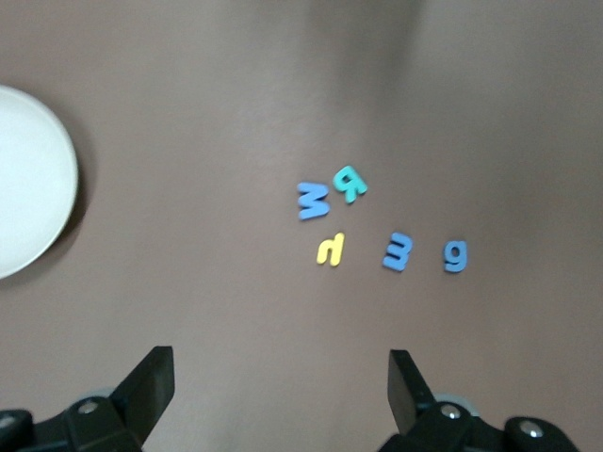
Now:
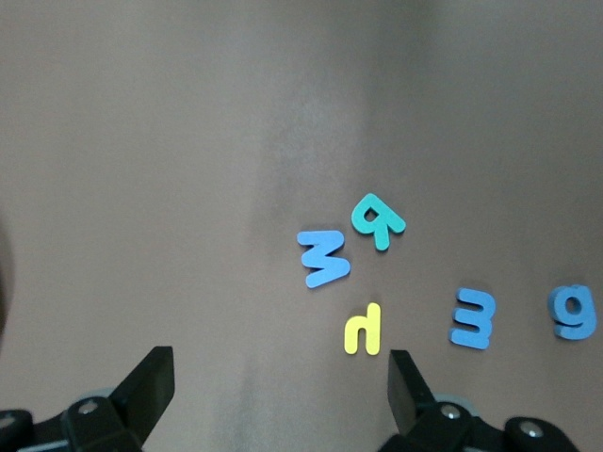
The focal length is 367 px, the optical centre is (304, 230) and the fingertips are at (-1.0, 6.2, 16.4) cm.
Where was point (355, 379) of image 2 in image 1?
[320, 281]
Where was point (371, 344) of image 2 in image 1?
[334, 259]
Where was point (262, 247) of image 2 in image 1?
[273, 189]
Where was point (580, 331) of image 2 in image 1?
[457, 267]
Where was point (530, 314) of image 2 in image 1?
[431, 253]
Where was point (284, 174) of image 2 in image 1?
[294, 145]
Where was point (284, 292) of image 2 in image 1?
[283, 220]
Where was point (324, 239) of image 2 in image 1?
[314, 189]
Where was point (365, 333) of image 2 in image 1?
[331, 251]
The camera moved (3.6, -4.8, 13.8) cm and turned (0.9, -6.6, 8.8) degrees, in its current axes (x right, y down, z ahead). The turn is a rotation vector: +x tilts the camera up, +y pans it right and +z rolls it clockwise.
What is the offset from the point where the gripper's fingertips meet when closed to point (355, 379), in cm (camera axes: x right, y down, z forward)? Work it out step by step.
Same point in image 1: (320, 281)
Lens distortion: small
Without the rotation = (320, 281) rotated by (-0.9, 6.6, -8.8) degrees = (371, 281)
Parallax in y = 281 - 379 = -98 px
Pixels from centre = 281 - 230 = 51 px
Depth = (focal length * move down - pixels from centre * move ahead) / parallax = (367 * (-4.8) - 51 * 13.8) / (-98) = (-1761.6 - 703.8) / (-98) = -2465.4 / (-98) = 25.2 cm
Right of the camera = (x - centre x) * depth / focal length = (355 - 304) * 25.2 / 367 = 3.5 cm
Down from the camera = (y - centre y) * depth / focal length = (379 - 230) * 25.2 / 367 = 10.2 cm
Offset = (right, down, depth) - fingertips = (3.5, 10.2, 25.2) - (-1.0, 6.2, 16.4) = (4.5, 4.0, 8.8) cm
Between the fingers? no
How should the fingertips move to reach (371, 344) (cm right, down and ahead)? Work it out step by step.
Same point in image 1: (334, 259)
Lens distortion: small
Without the rotation = (334, 259) rotated by (-0.9, 6.6, -8.8) degrees = (382, 257)
Parallax in y = 257 - 344 = -87 px
Pixels from centre = 257 - 230 = 27 px
Depth = (focal length * move down - pixels from centre * move ahead) / parallax = (367 * (-4.8) - 27 * 13.8) / (-87) = (-1761.6 - 372.6) / (-87) = -2134.2 / (-87) = 24.5 cm
Right of the camera = (x - centre x) * depth / focal length = (371 - 304) * 24.5 / 367 = 4.5 cm
Down from the camera = (y - centre y) * depth / focal length = (344 - 230) * 24.5 / 367 = 7.6 cm
Offset = (right, down, depth) - fingertips = (4.5, 7.6, 24.5) - (-1.0, 6.2, 16.4) = (5.5, 1.4, 8.1) cm
Between the fingers? no
